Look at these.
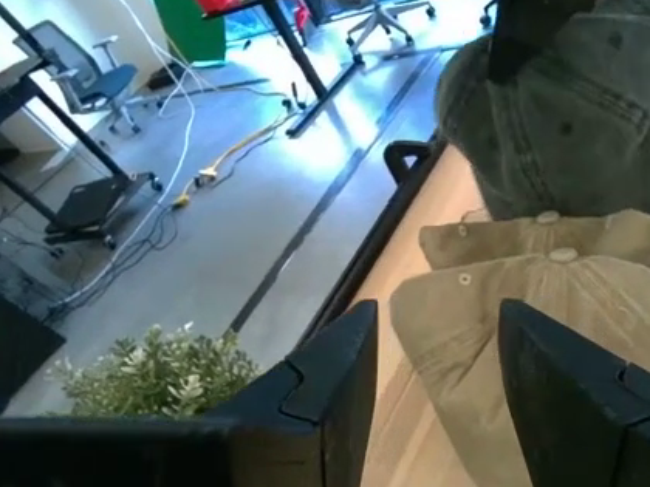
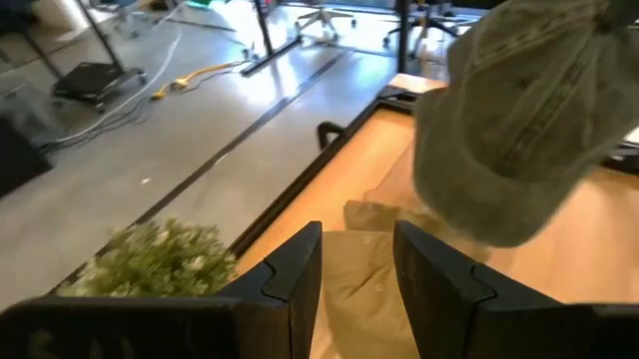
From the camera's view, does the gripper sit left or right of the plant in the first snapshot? right
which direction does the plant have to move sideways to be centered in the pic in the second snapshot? right
